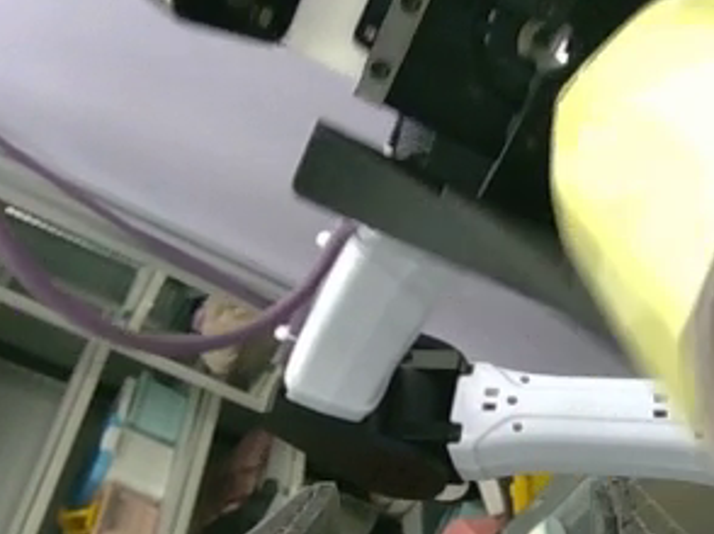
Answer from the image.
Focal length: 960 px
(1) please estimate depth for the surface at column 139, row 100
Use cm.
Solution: 75.0 centimeters
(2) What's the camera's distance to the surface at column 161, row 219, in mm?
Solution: 807 millimeters
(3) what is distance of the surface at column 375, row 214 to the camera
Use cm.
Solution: 26.2 centimeters
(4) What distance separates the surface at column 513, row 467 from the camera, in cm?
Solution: 56.4 centimeters
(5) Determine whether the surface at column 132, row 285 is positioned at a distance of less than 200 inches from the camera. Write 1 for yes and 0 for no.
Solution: 1
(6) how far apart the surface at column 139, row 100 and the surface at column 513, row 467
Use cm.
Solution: 39.4 centimeters
